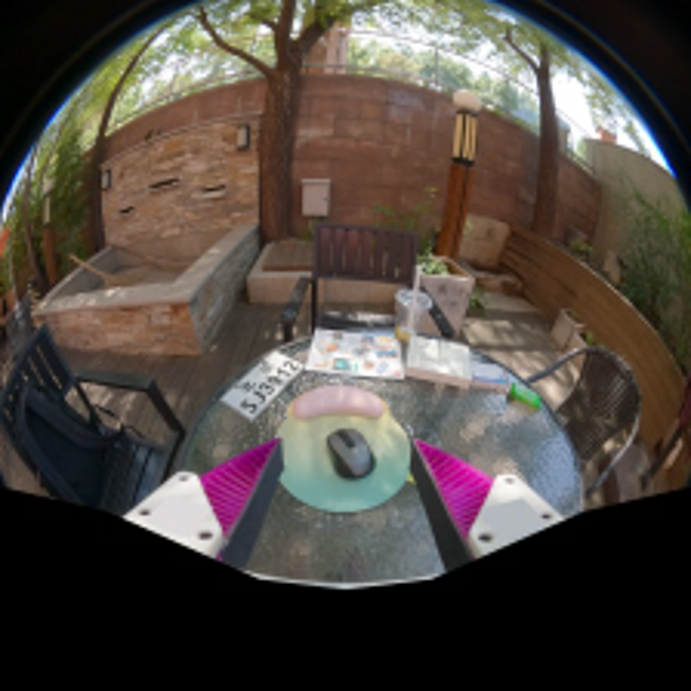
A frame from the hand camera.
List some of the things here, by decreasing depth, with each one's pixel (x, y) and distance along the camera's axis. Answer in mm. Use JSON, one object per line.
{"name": "stone planter", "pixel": [263, 285], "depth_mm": 2140}
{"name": "lamp post", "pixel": [448, 242], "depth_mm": 2089}
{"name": "stone planter", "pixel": [562, 328], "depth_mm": 2005}
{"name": "stone planter", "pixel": [451, 291], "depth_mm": 1750}
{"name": "black metal chair", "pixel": [340, 251], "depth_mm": 1188}
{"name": "sticker sheet", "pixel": [331, 350], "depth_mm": 627}
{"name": "clear plastic cup", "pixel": [402, 300], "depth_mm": 622}
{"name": "white book", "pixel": [445, 362], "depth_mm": 579}
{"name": "green marker", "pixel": [519, 393], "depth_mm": 524}
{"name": "green mouse pad", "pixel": [306, 470], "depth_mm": 383}
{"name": "black computer mouse", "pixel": [350, 451], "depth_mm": 378}

